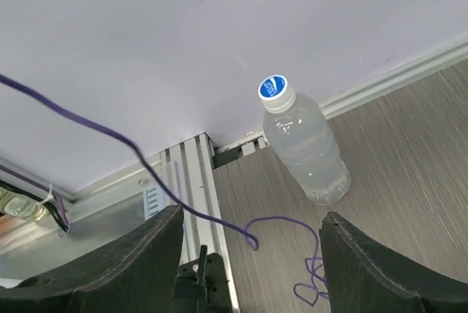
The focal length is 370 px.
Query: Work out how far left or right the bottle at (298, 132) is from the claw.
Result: My estimate is 4.3 cm to the right.
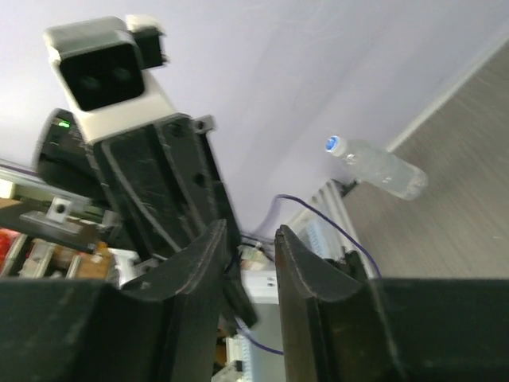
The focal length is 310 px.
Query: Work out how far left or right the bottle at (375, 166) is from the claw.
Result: My estimate is 20.6 cm to the right.
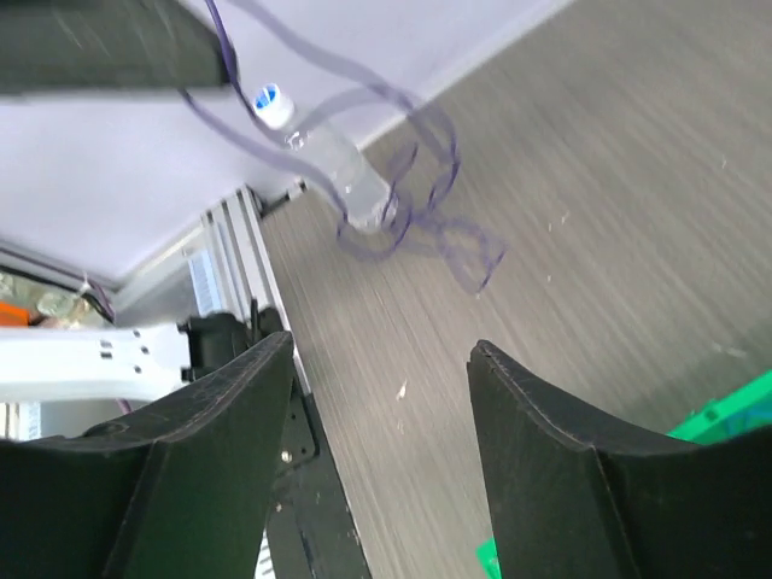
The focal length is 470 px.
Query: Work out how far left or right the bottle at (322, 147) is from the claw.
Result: My estimate is 6.2 cm to the left.
